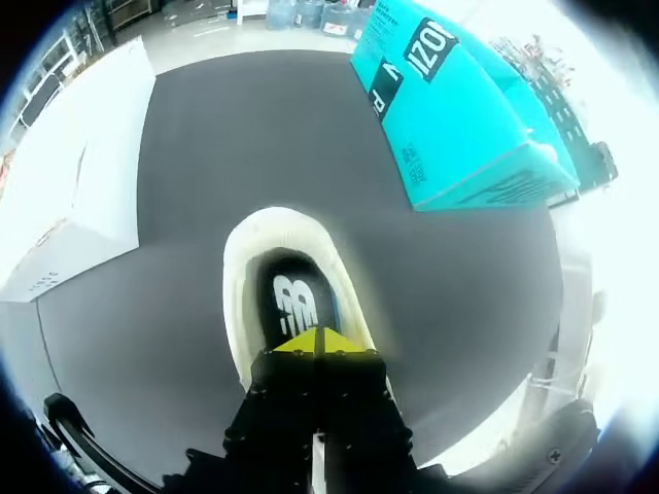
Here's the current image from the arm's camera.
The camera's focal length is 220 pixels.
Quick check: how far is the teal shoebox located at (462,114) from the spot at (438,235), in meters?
Approx. 0.146m.
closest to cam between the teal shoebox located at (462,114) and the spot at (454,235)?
The teal shoebox located at (462,114).
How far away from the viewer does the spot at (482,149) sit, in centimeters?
Approx. 11.7cm.
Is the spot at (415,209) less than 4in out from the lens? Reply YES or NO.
NO.
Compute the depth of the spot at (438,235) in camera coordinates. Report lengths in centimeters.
Approx. 23.3cm.
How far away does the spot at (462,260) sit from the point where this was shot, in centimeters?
Approx. 23.6cm.
